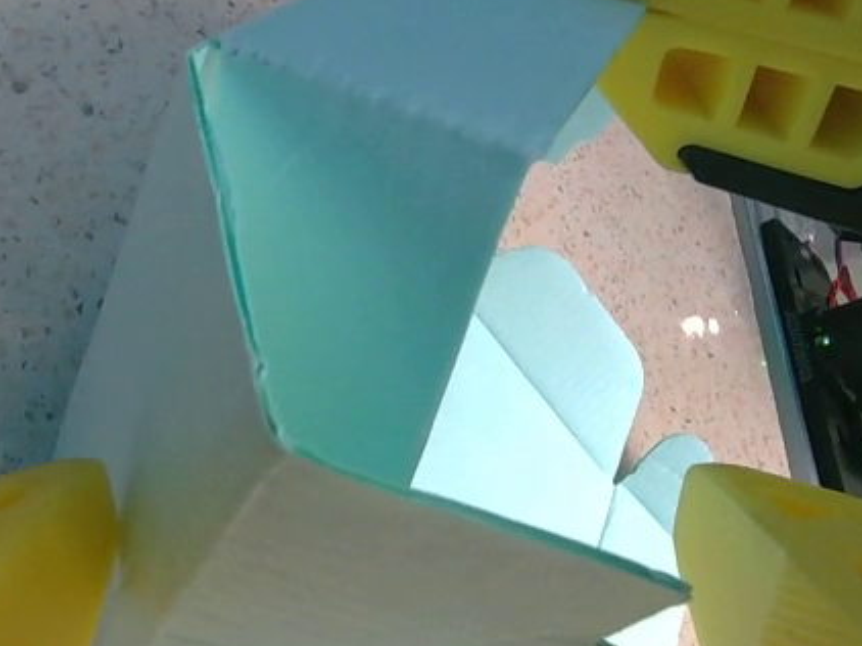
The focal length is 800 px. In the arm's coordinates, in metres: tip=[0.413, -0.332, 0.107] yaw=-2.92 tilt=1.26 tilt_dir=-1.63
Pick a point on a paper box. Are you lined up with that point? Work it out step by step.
Paper box: at (344, 274)
Going straight down, the gripper lands at: (82, 629)
Gap right in the picture ≈ -0.021 m (measured in the arm's xy plane; from this camera angle, the point appears right of the landing spot)
Gap up in the picture ≈ 0.014 m
Picture right, in the arm's axes = (cos(yaw), sin(yaw)) = (cos(-2.92), sin(-2.92)) = (-0.976, -0.220)
Picture up, in the arm's axes = (-sin(yaw), cos(yaw)) = (0.220, -0.976)
Move = gap right × picture right + gap up × picture up = -0.021 × (-0.976, -0.220) + 0.014 × (0.220, -0.976) = (0.024, -0.009) m
New position = tip + move = (0.413, -0.332) + (0.024, -0.009) = (0.437, -0.341) m
Length of the move = √(0.024² + (-0.009)²) = 0.026 m
Lined up (within 0.02 m)? 0.026 ≥ 0.02, so no
